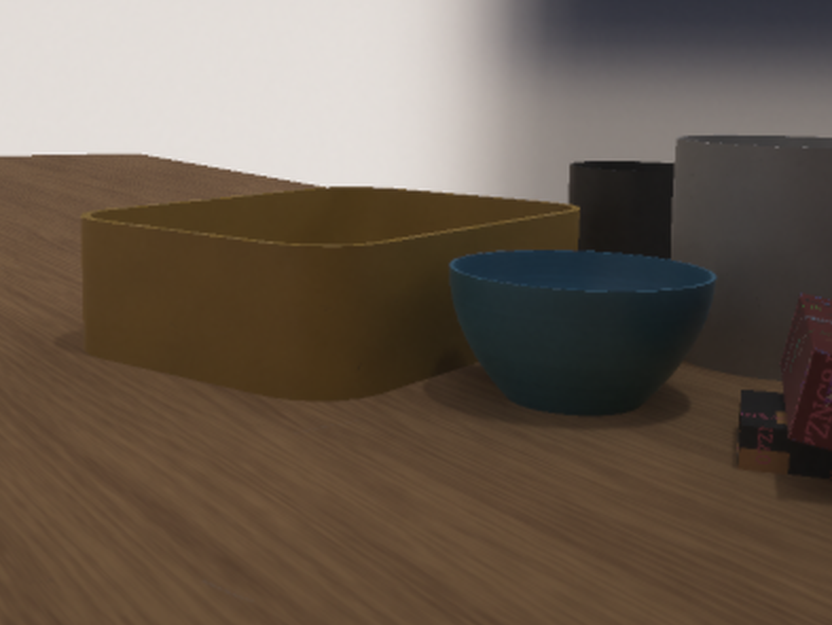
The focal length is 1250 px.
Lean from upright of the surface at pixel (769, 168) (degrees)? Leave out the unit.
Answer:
0
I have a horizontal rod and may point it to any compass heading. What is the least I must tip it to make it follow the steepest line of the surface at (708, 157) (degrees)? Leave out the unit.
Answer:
90
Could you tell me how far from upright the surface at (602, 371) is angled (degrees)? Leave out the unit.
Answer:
29
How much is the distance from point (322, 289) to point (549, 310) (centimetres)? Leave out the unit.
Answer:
7.1
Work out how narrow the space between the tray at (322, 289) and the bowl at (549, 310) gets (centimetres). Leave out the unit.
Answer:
0.8
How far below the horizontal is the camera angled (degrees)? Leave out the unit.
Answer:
11
